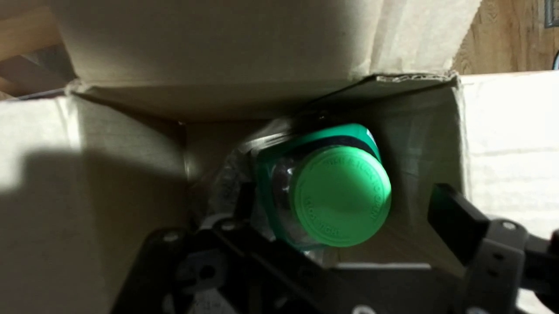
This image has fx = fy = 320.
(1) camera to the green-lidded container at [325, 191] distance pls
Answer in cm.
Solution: 18.1cm
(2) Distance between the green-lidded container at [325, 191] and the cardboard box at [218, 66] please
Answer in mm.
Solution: 90mm
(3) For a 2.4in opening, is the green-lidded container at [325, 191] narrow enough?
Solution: no
